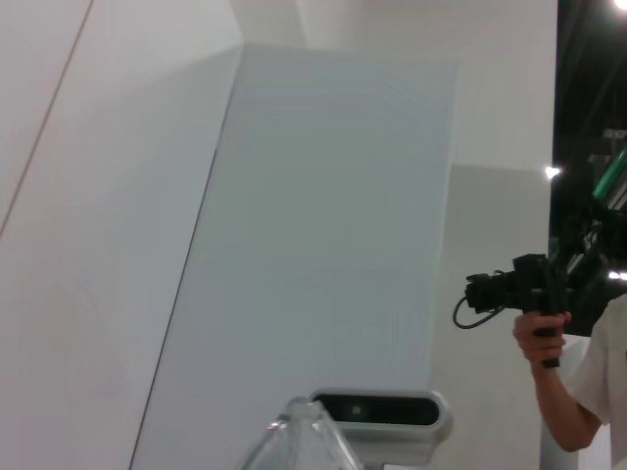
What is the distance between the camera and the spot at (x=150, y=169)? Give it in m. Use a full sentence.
The camera sees the spot at (x=150, y=169) at a depth of 0.823 m.
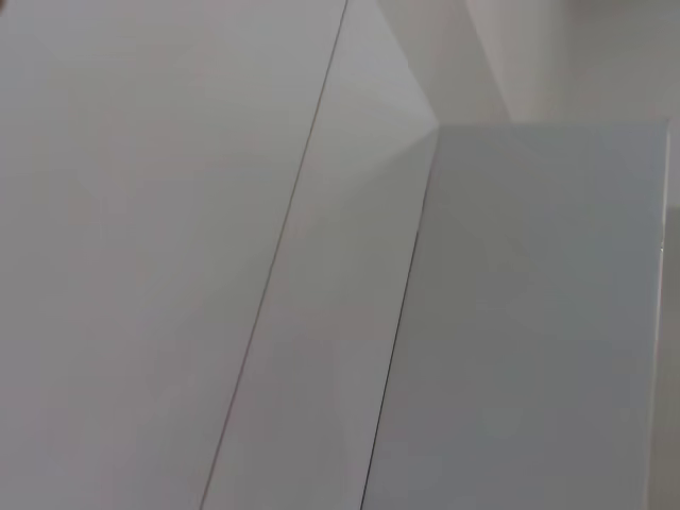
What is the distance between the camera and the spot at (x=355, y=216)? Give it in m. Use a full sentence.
The camera sees the spot at (x=355, y=216) at a depth of 0.976 m.
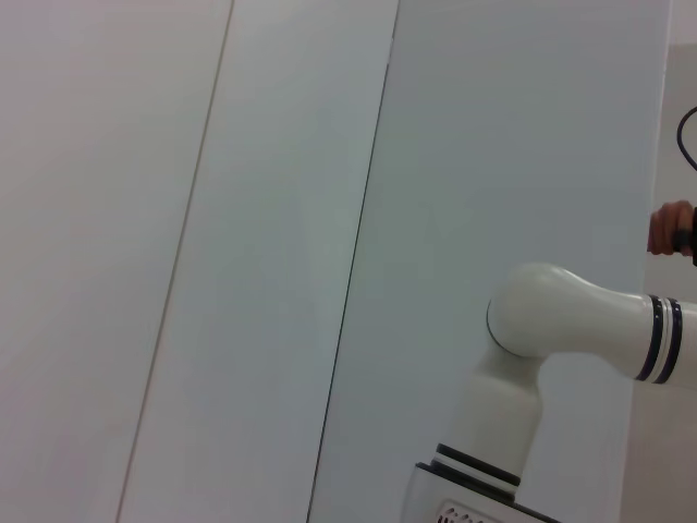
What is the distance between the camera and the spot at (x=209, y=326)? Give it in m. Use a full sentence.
The camera sees the spot at (x=209, y=326) at a depth of 0.689 m.
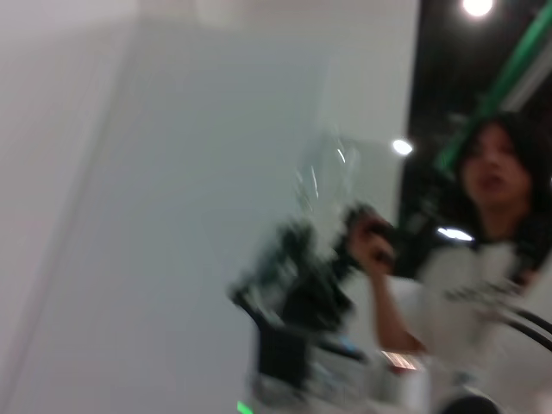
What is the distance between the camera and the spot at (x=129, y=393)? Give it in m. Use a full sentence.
The camera sees the spot at (x=129, y=393) at a depth of 0.796 m.
